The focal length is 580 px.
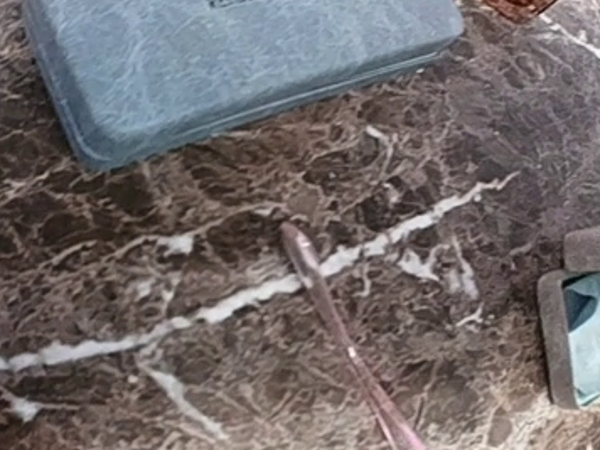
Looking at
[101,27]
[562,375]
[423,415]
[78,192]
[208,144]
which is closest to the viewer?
[101,27]

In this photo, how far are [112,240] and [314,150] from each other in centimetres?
8.3

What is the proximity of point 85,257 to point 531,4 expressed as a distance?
26.5 centimetres

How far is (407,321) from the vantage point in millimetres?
220

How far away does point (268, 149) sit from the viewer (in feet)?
0.676

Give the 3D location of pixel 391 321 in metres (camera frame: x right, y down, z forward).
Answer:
(0.035, 0.036, 0.216)

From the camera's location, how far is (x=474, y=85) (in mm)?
270

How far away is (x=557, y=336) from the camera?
0.811 ft

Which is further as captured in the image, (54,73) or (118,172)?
(118,172)

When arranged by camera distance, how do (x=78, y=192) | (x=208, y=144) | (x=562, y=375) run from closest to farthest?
1. (x=78, y=192)
2. (x=208, y=144)
3. (x=562, y=375)

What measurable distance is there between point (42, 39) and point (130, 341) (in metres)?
0.095

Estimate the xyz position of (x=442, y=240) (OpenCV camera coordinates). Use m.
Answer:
(0.059, 0.006, 0.237)

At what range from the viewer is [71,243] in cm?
16.6

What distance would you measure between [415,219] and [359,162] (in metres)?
0.033

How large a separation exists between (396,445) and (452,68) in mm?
171

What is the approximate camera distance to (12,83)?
0.167 meters

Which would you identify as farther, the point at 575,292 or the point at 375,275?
the point at 575,292

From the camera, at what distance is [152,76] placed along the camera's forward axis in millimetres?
153

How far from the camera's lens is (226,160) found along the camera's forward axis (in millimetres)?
197

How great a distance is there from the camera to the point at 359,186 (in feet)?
0.729

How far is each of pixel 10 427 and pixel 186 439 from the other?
2.15 inches

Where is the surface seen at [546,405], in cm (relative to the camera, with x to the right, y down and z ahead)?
(12.1, 8.3, 25.2)

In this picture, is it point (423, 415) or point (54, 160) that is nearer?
point (54, 160)
